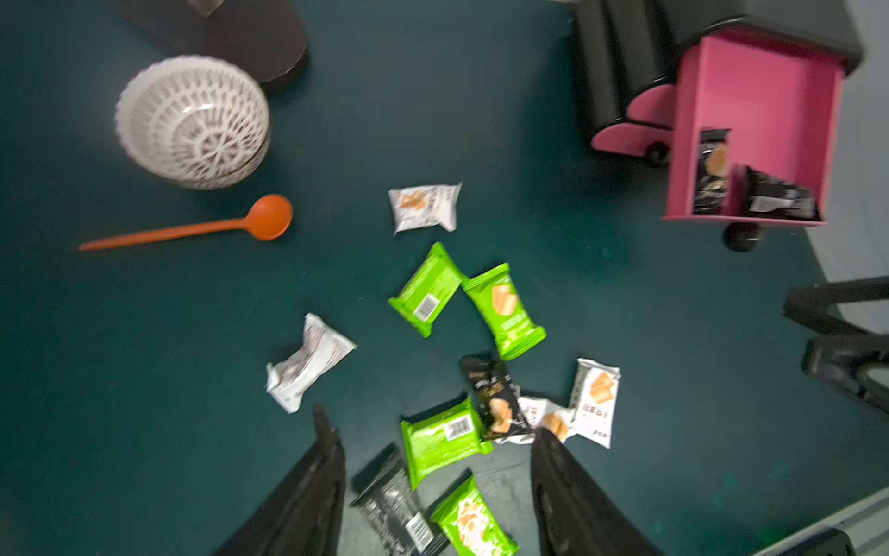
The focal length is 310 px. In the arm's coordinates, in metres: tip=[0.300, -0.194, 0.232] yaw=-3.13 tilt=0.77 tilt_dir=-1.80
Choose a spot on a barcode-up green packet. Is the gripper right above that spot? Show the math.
Barcode-up green packet: at (433, 284)
Going straight down, the gripper lands at: (388, 387)
Offset right in the picture ≈ 0.041 m
Offset up in the picture ≈ 0.096 m
Picture right, in the arm's axes = (cos(yaw), sin(yaw)) = (cos(-3.13), sin(-3.13)) = (-1.000, -0.012)
Picture up, in the arm's axes = (-sin(yaw), cos(yaw)) = (0.012, -1.000)
Move = offset right · picture right + offset up · picture up = 0.041 · (-1.000, -0.012) + 0.096 · (0.012, -1.000) = (-0.040, -0.096) m
Target = tip + move = (0.300, -0.194) + (-0.040, -0.096) = (0.260, -0.290) m
Length of the move = √((-0.040)² + (-0.096)²) = 0.104 m
Lined up (within 0.02 m)? 0.104 ≥ 0.02, so no
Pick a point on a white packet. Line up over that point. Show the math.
White packet: at (328, 346)
Going straight down, the gripper lands at: (388, 387)
Offset right in the picture ≈ -0.056 m
Offset up in the picture ≈ 0.036 m
Picture right, in the arm's axes = (cos(yaw), sin(yaw)) = (cos(-3.13), sin(-3.13)) = (-1.000, -0.012)
Picture up, in the arm's axes = (-sin(yaw), cos(yaw)) = (0.012, -1.000)
Move = offset right · picture right + offset up · picture up = -0.056 · (-1.000, -0.012) + 0.036 · (0.012, -1.000) = (0.056, -0.035) m
Target = tip + move = (0.300, -0.194) + (0.056, -0.035) = (0.356, -0.229) m
Length of the move = √(0.056² + (-0.035)²) = 0.066 m
Lined up already (within 0.02 m)? 0.066 ≥ 0.02, so no
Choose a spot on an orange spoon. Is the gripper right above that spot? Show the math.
Orange spoon: at (270, 217)
Going straight down, the gripper lands at: (388, 387)
Offset right in the picture ≈ -0.120 m
Offset up in the picture ≈ 0.148 m
Picture right, in the arm's axes = (cos(yaw), sin(yaw)) = (cos(-3.13), sin(-3.13)) = (-1.000, -0.012)
Picture up, in the arm's axes = (-sin(yaw), cos(yaw)) = (0.012, -1.000)
Move = offset right · picture right + offset up · picture up = -0.120 · (-1.000, -0.012) + 0.148 · (0.012, -1.000) = (0.122, -0.147) m
Target = tip + move = (0.300, -0.194) + (0.122, -0.147) = (0.422, -0.341) m
Length of the move = √(0.122² + (-0.147)²) = 0.191 m
Lined up (within 0.02 m)? 0.191 ≥ 0.02, so no
